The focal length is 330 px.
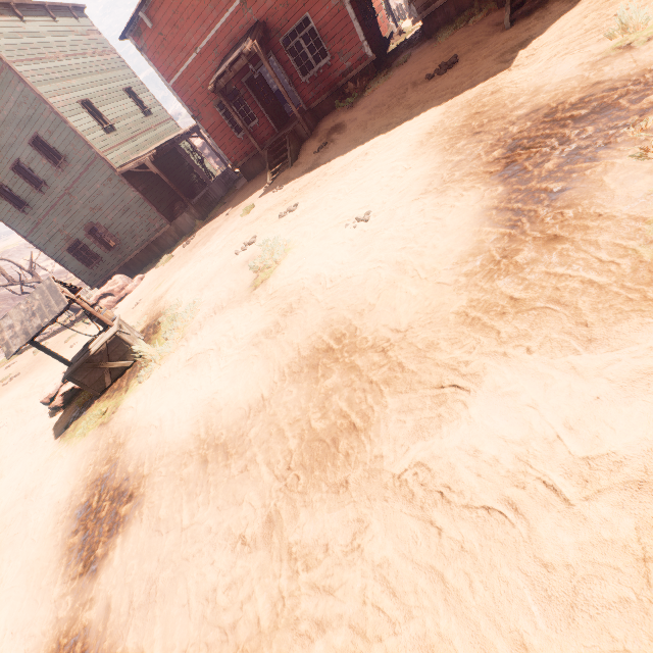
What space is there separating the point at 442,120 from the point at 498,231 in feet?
13.7

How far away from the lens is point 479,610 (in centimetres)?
155

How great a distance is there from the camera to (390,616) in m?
1.74

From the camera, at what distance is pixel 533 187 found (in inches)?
128

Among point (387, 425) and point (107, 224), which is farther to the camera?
point (107, 224)

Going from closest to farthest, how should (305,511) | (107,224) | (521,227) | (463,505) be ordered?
(463,505), (305,511), (521,227), (107,224)

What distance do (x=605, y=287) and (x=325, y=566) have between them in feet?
8.43

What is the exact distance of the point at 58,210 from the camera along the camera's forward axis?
56.6 ft

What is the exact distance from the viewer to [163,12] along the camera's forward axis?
12492 mm

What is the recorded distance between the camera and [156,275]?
48.6 ft

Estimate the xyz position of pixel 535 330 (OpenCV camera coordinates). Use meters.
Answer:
(1.44, 0.02, 2.25)

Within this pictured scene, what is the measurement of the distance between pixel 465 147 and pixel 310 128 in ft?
34.2

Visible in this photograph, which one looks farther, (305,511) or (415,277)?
(415,277)

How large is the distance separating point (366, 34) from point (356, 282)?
1329cm

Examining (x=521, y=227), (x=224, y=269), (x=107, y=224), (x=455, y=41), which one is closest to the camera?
(x=521, y=227)

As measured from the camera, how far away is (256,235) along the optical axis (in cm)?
845

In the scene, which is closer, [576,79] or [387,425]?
[387,425]

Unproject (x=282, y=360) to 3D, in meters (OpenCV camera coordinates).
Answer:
(-0.53, 0.41, 3.93)

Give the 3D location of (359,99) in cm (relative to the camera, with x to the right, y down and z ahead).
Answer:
(118, -805, 1158)

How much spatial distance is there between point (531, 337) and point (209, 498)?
3101 millimetres

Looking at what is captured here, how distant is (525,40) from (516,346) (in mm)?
7410

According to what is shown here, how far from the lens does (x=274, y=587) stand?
2205 millimetres

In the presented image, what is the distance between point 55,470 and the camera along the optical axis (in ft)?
19.8
